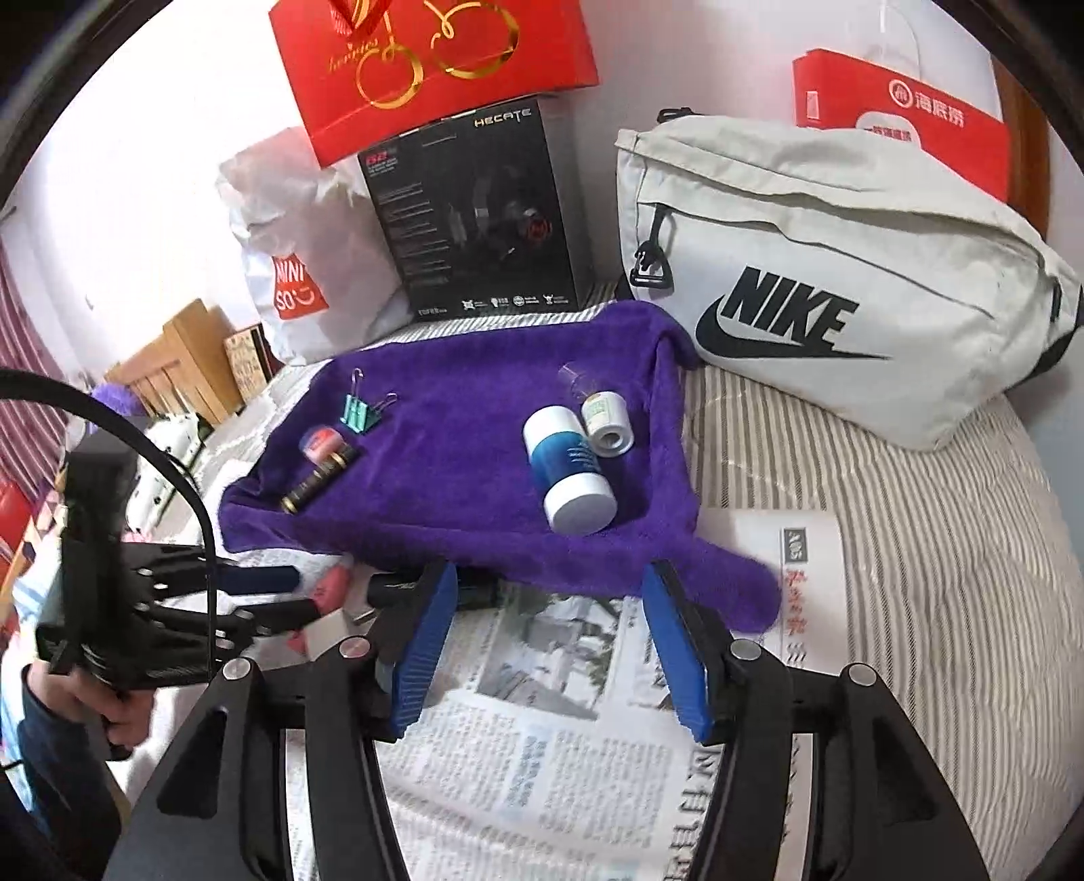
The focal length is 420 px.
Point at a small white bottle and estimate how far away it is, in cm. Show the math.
Position in the image: (608, 421)
Edge pixels: (582, 415), (622, 397)
Size in pixels = sqrt((622 - 582)**2 + (415 - 397)**2) = 44 px
Real size ~ 2.8 cm
Depth = focal length * real size / size in pixels = 420 * 2.8 / 44 = 26.7 cm
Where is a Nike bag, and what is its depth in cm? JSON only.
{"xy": [841, 298], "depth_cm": 19.7}
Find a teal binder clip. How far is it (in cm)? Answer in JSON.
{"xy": [358, 410], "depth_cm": 33.7}
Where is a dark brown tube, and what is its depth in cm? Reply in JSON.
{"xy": [318, 483], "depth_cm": 29.2}
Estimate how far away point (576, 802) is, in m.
0.131
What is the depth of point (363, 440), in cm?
33.1
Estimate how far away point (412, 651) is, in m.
0.077
